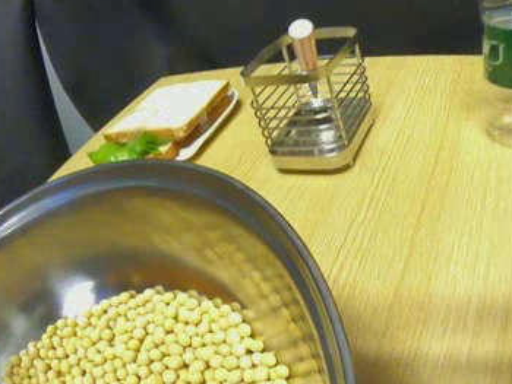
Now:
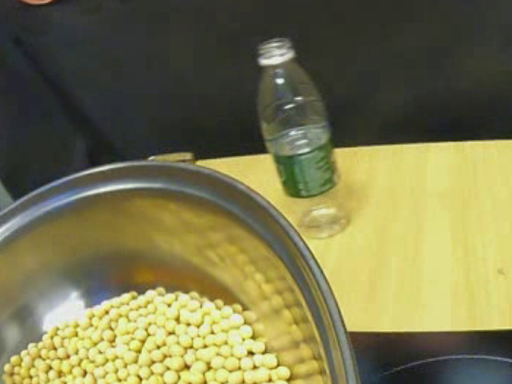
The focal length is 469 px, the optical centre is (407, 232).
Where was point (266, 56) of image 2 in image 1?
out of view
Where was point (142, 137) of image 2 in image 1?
[255, 43]
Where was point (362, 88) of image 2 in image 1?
out of view
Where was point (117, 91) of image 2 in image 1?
out of view
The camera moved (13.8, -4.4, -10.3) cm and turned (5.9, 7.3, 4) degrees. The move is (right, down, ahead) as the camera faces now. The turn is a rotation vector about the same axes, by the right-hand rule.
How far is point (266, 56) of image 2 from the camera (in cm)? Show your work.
In image 1: out of view, so can't triangulate
Depth ≈ 36.2 cm
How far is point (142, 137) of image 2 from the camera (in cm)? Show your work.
In image 1: (255, 43)
Lens distortion: too large to triangulate
Depth ≈ 68.8 cm
